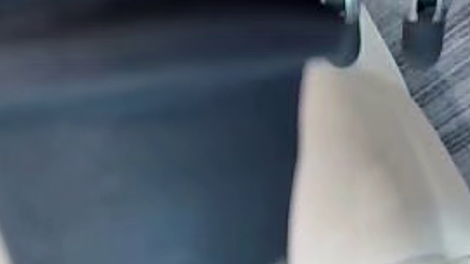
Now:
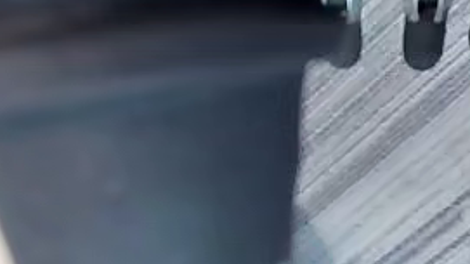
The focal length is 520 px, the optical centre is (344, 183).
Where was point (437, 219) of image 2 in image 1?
out of view
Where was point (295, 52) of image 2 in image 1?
on the gripper
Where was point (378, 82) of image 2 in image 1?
out of view
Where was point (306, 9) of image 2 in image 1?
on the gripper
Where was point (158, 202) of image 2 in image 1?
on the gripper
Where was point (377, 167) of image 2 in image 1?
out of view
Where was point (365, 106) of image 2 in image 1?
out of view
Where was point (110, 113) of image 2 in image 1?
on the gripper
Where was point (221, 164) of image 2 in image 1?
on the gripper
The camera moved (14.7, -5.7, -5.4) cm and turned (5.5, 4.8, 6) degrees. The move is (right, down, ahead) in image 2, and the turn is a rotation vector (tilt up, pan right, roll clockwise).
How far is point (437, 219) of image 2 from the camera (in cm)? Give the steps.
Match in image 1: out of view, so can't triangulate
Depth by eye ≈ 55.8 cm
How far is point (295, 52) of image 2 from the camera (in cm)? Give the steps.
Match in image 1: it moves with the camera, so can't triangulate
Depth by eye ≈ 5.2 cm
